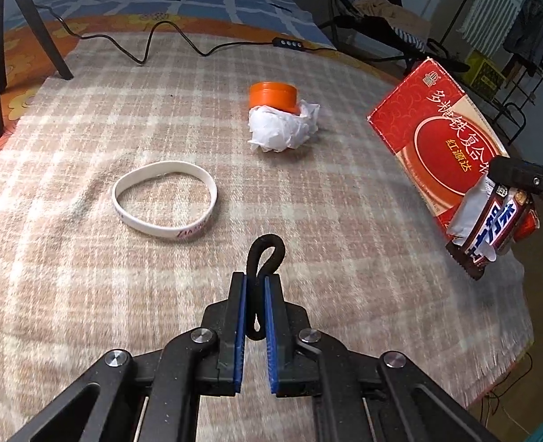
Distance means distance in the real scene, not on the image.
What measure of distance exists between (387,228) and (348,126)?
142mm

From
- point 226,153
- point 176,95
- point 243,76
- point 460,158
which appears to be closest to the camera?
point 460,158

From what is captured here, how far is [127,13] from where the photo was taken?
0.426 meters

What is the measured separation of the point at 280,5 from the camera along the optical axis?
725 mm

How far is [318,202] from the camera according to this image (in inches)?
8.91

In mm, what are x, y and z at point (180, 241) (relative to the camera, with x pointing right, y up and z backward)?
(-58, -13, -171)

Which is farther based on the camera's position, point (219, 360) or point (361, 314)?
point (361, 314)

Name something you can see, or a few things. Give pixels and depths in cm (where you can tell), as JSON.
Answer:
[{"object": "black hair tie", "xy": [265, 258]}, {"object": "wrapper", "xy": [490, 231]}, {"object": "orange lid", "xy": [273, 95], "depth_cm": 22.9}, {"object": "checked blanket", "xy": [73, 278], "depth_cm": 13.4}, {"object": "crumpled white tissue", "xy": [281, 130], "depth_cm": 22.1}, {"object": "red box", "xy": [438, 138], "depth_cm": 17.1}]

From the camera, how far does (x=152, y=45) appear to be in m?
0.292

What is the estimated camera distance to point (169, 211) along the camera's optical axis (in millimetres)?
179

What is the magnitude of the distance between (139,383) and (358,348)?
151 millimetres

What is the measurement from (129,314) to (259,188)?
0.433ft

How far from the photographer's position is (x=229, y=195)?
202mm

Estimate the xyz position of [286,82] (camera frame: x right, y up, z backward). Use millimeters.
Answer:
(22, 178, -326)

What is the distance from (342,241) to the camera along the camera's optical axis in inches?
8.34

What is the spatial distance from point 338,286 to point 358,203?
0.087m

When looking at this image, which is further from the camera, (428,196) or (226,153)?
(226,153)

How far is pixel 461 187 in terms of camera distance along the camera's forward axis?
164mm
